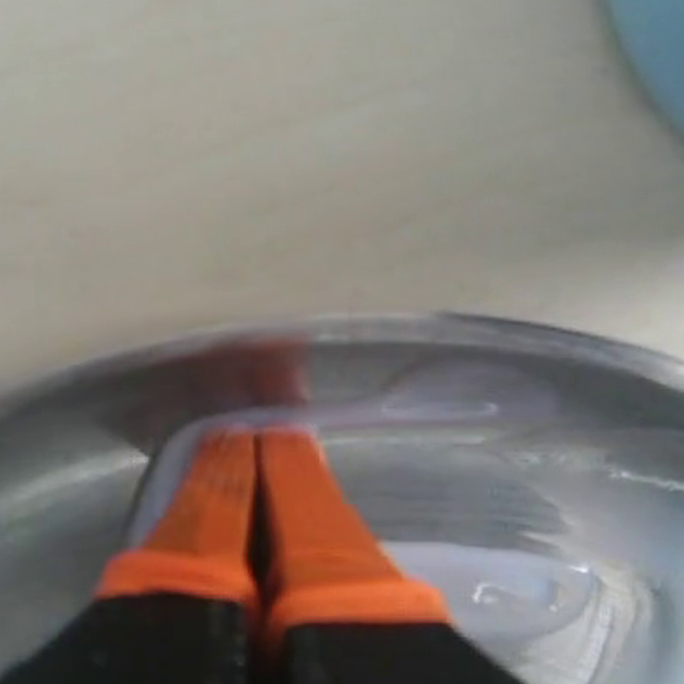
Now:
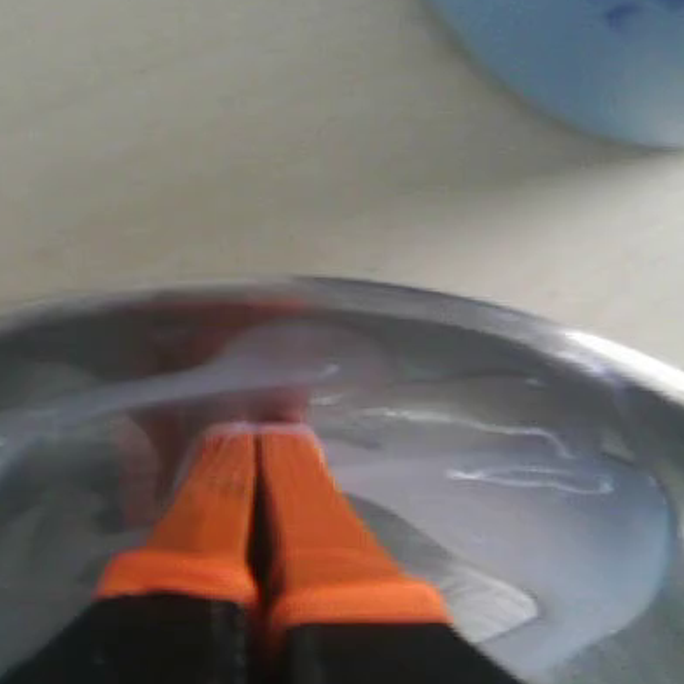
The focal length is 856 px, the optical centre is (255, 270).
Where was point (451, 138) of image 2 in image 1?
[625, 189]
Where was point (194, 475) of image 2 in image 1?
on the gripper
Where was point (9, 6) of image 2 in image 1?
[212, 37]
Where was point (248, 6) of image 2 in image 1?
[438, 49]
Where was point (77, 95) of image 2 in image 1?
[268, 125]
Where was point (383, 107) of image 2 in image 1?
[560, 154]
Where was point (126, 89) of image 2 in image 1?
[314, 123]
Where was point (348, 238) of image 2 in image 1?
[516, 280]
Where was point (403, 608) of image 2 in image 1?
on the gripper
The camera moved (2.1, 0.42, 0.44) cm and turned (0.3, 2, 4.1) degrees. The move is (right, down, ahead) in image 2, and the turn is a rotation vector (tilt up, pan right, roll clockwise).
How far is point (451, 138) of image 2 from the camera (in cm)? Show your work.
Same point in image 1: (625, 189)
Lens distortion: small
Without the rotation = (625, 189) rotated by (-0.3, -2, -4.1) degrees = (583, 170)
Parallax in x = 583 − 451 = 132 px
Pixels from centre = 583 − 255 = 328 px
Depth = (focal length × move right − pixels from centre × move ahead) ÷ parallax = (856 × 2.1 − 328 × 0.44) ÷ 132 = (1797.6 − 144.32) ÷ 132 = 1653.28 ÷ 132 = 12.5 cm
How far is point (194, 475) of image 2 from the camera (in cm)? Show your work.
Same point in image 1: it moves with the camera, so can't triangulate
Estimated depth ≈ 10.0 cm
